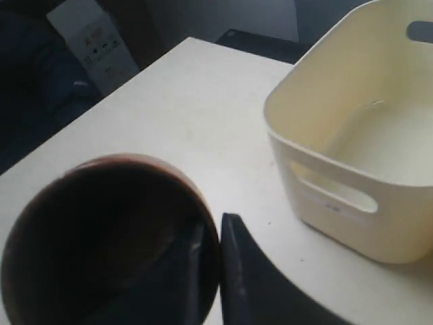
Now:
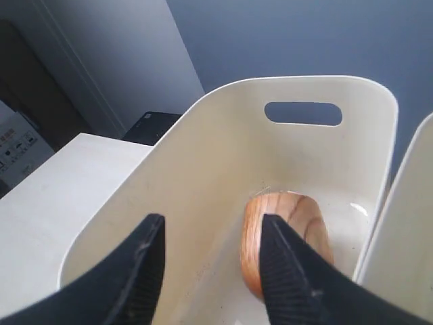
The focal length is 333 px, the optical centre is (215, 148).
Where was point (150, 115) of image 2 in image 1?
[233, 33]
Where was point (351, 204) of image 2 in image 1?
out of view
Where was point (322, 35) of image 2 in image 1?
out of view
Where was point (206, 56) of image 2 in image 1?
out of view
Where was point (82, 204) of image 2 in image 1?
[202, 95]
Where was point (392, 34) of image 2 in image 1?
out of view
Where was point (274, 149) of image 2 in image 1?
[401, 66]
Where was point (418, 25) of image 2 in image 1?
out of view
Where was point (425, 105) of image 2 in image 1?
out of view
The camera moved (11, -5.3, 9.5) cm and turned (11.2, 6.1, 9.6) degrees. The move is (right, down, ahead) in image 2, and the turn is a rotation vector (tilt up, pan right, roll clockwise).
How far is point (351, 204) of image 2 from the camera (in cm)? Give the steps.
Match in image 1: out of view, so can't triangulate
Depth by eye ≈ 35.0 cm
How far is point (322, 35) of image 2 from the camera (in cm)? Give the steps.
Match in image 1: out of view, so can't triangulate
Depth by eye ≈ 60.8 cm
